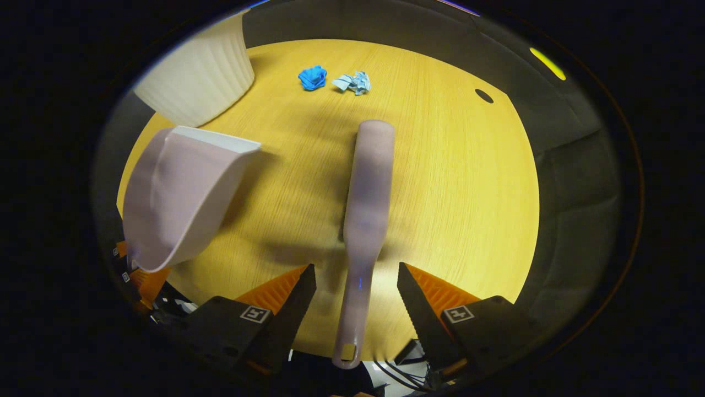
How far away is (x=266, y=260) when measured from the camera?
140 mm

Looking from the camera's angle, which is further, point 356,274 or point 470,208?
point 470,208

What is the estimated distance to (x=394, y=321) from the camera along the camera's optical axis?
5.47 inches

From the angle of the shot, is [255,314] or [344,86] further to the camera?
[344,86]

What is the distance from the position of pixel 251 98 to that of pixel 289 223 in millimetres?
204

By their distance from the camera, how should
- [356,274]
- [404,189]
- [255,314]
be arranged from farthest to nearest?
[404,189] > [356,274] > [255,314]

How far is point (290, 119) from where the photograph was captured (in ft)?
0.55

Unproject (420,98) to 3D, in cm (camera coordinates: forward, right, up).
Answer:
(19.1, 9.3, 16.4)

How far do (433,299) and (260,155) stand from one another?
203 millimetres

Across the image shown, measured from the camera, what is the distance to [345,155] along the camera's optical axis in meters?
0.17

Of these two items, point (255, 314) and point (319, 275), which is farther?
point (319, 275)

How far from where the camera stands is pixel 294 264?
142 mm

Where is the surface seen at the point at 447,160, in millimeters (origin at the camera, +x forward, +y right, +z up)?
(176, 108, 55)

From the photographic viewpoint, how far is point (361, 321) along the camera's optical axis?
10.7cm

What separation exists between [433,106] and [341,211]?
0.20m

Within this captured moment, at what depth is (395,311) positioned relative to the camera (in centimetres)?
14.1

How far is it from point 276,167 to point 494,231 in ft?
0.87

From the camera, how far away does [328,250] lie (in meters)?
0.15

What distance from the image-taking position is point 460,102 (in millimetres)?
198

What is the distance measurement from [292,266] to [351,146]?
0.14 m

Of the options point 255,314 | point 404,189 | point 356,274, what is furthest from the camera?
point 404,189

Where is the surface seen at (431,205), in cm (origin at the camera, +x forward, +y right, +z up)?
(16.4, 7.8, -0.3)

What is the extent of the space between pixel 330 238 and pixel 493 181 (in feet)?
0.72
